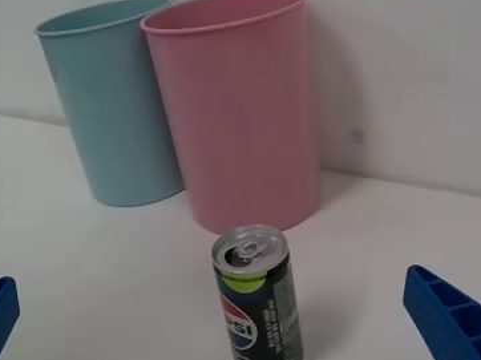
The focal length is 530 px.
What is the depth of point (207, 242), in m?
0.540
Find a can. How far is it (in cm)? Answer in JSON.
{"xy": [254, 275], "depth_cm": 33.0}
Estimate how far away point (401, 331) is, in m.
0.391
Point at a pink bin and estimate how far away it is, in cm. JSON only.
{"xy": [237, 89], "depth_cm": 46.8}
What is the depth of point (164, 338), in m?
0.430
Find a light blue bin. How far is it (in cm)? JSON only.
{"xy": [106, 80], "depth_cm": 56.5}
